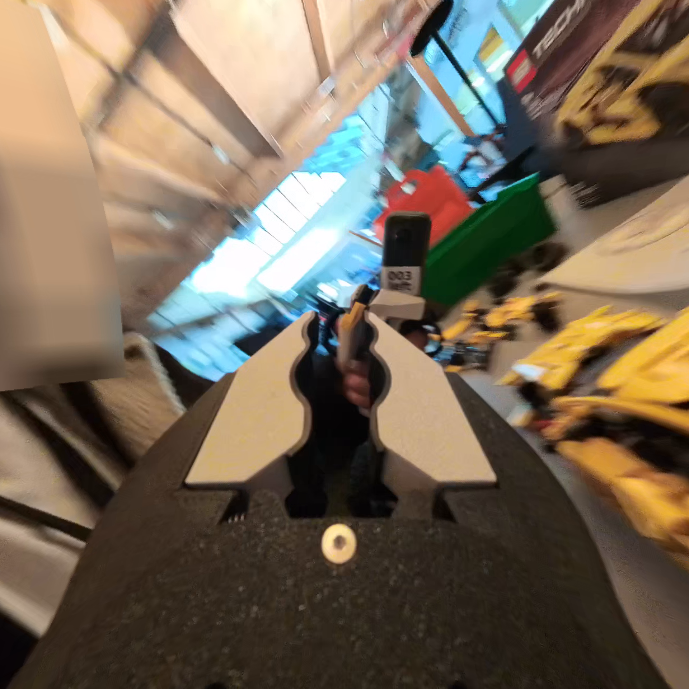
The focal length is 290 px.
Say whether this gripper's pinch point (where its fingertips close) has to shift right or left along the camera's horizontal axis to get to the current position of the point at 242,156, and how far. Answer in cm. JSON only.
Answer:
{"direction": "left", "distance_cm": 155.9}

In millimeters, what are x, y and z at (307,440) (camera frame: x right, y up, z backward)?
(-9, -24, -72)

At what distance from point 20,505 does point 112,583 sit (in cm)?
22.6

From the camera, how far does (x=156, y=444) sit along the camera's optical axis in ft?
0.233

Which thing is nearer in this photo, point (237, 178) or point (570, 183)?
point (570, 183)

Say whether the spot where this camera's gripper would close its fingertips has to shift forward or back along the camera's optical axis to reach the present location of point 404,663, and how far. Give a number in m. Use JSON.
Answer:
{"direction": "back", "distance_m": 0.114}

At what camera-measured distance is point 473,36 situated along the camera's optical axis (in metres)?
4.794

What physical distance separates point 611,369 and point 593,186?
48.8 cm

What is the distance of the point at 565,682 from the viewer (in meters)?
0.037

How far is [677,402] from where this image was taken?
0.105 m

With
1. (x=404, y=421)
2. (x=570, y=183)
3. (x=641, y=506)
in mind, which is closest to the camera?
(x=404, y=421)

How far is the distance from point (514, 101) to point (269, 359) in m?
1.647

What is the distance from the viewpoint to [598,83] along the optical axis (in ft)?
1.194

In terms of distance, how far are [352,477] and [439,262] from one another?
1.392ft

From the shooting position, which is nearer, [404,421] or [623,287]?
[404,421]

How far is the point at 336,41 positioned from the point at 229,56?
1848 mm

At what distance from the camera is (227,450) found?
70mm

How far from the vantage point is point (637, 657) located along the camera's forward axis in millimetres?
41

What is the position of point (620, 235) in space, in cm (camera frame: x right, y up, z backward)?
(32.4, 12.7, -33.9)

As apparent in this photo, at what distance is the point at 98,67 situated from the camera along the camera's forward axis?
7.307 ft

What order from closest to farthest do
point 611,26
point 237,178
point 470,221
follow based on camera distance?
point 611,26 → point 470,221 → point 237,178

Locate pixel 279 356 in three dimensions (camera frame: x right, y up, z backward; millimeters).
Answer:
(-23, -4, -101)

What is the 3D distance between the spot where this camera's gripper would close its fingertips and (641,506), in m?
0.143

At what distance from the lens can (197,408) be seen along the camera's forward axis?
81 millimetres

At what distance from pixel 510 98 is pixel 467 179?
11.102ft

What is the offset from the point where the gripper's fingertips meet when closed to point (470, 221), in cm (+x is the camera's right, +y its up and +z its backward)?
(30.4, 28.2, -54.4)

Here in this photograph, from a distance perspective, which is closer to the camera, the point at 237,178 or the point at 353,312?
the point at 353,312
